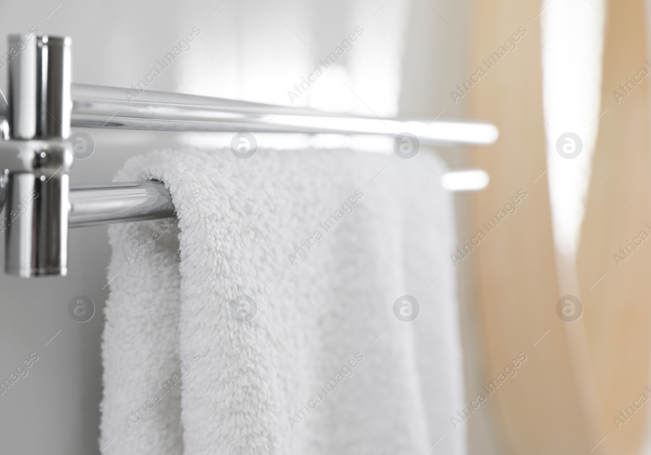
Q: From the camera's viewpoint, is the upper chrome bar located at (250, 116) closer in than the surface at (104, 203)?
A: no
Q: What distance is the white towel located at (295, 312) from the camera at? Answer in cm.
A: 39.4 centimeters
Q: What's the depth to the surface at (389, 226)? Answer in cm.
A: 44.4 centimeters
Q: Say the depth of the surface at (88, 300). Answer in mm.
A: 390 millimeters
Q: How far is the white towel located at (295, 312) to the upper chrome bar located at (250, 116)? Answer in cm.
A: 10.6 centimeters
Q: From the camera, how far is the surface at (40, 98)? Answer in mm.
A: 289 millimeters
